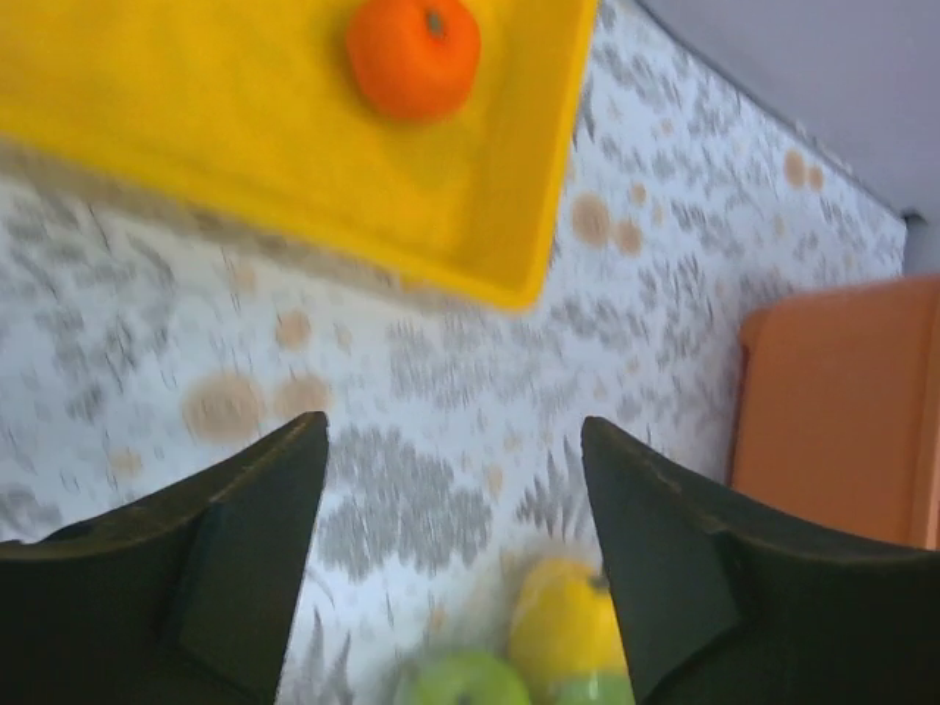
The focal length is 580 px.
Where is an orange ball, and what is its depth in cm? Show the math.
Location: (413, 50)
Edges: (350, 60), (478, 60)
Span in the image = 478 - 350 = 128 px
Actual span ≈ 6.9 cm
Distance = focal length · actual span / span in the image = 580 · 6.9 / 128 = 31.3 cm
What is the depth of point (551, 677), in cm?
34.1
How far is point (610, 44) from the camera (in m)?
0.441
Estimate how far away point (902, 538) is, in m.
0.371
